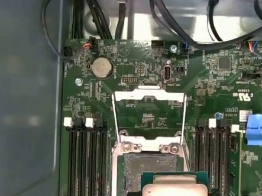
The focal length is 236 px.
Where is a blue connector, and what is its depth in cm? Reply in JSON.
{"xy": [256, 129], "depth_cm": 23.0}
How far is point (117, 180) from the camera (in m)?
0.231
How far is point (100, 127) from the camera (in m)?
0.223
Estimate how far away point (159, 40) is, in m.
0.235
